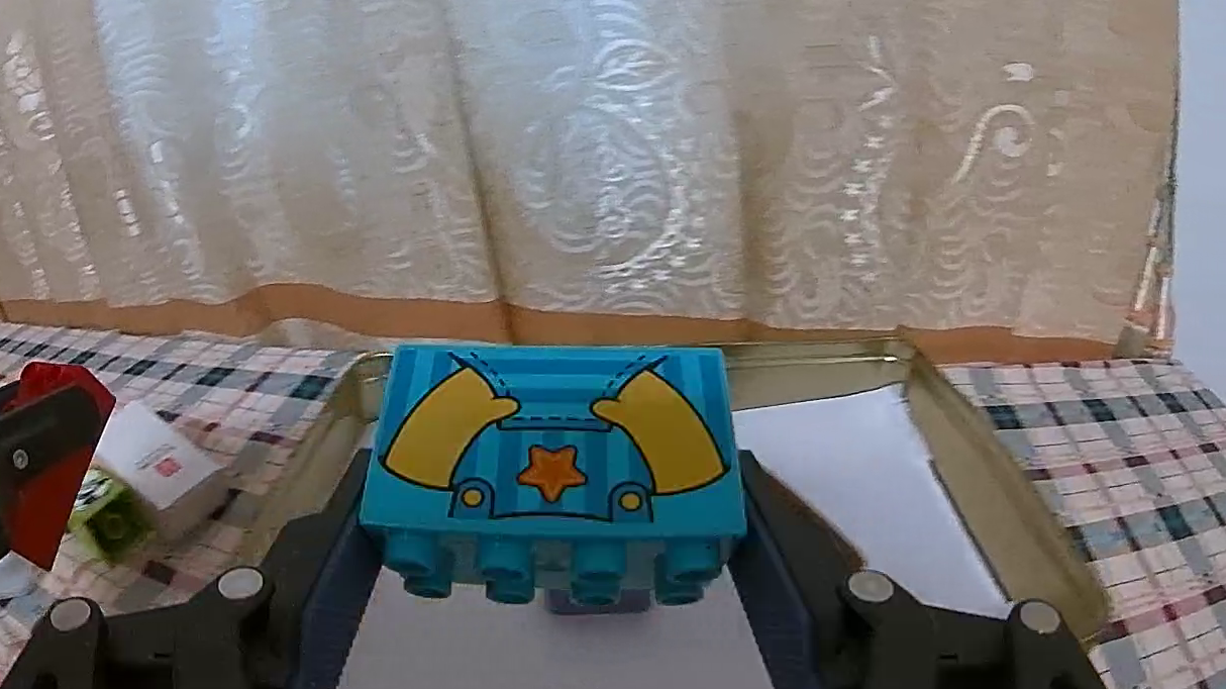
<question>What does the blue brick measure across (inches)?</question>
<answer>1.7 inches</answer>
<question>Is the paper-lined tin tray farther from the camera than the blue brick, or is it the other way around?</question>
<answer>the paper-lined tin tray</answer>
